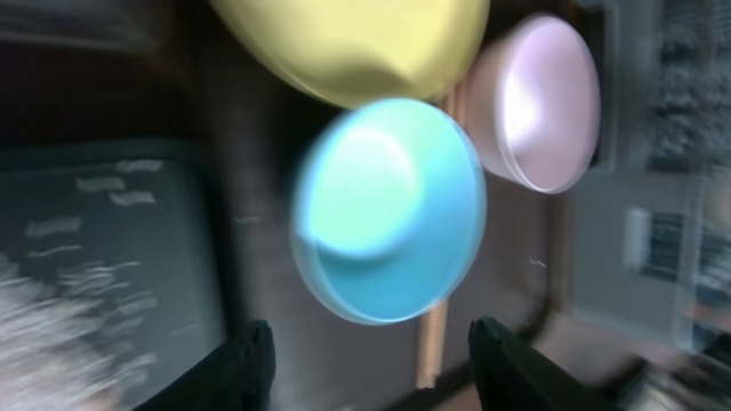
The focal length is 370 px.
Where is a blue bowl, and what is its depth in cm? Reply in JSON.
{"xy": [390, 209], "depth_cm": 24.8}
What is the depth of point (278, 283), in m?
0.217
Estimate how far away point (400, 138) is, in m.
0.231
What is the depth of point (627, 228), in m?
0.343
